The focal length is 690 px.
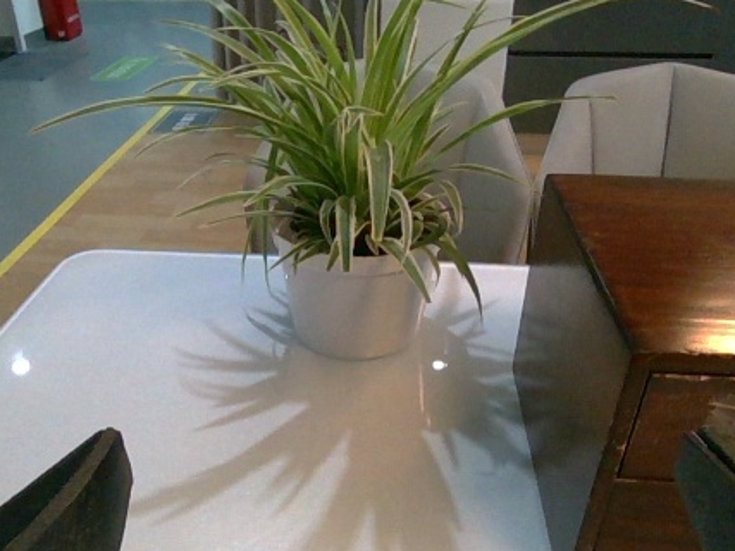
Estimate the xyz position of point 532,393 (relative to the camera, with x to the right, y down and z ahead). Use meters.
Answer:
(0.141, 0.102, 0.592)

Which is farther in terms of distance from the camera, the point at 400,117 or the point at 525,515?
the point at 400,117

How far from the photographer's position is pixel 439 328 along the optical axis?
29.93 inches

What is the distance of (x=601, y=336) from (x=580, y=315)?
0.144 ft

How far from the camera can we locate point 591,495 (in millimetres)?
412

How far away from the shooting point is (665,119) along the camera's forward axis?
1.163 metres

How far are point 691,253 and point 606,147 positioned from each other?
743mm

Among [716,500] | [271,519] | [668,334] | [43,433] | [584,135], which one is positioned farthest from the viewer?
[584,135]

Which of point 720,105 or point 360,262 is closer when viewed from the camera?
point 360,262

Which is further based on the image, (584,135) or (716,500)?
(584,135)

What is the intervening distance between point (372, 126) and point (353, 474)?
0.295 m

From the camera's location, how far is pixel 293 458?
1.890ft

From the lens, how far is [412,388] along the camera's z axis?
26.25 inches

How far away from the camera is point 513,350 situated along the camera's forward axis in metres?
0.727

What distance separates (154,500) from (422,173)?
36.4 centimetres

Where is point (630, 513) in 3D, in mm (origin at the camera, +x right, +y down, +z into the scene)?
(160, 145, 417)

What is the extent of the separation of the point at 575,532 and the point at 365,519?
160mm

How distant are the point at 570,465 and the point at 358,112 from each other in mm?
302

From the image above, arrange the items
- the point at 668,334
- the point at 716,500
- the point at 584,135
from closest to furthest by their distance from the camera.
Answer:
1. the point at 716,500
2. the point at 668,334
3. the point at 584,135

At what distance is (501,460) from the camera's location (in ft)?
1.910

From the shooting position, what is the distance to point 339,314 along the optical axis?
661 millimetres

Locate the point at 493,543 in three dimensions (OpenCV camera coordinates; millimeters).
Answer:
(93, 200, 506)

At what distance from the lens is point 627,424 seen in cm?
38.3
